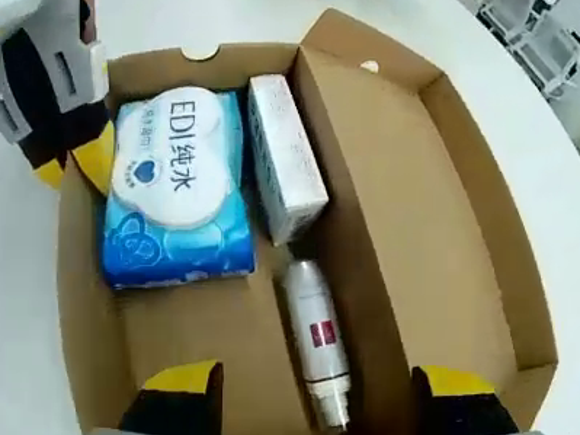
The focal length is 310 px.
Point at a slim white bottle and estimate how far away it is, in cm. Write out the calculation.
Position in the image: (311, 313)
Edges: (299, 350), (341, 339)
Size in pixels = √((341 − 299)² + (350 − 339)²) = 43 px
Actual size ≈ 2.8 cm
Depth = focal length × actual size ÷ size in pixels = 310 × 2.8 ÷ 43 = 20.2 cm
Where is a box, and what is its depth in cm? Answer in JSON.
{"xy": [419, 243], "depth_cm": 17.3}
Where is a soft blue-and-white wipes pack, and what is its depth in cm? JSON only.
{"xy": [176, 224], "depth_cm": 15.8}
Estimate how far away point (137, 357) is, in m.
0.173
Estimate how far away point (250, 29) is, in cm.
33.4
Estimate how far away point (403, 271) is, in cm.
15.4
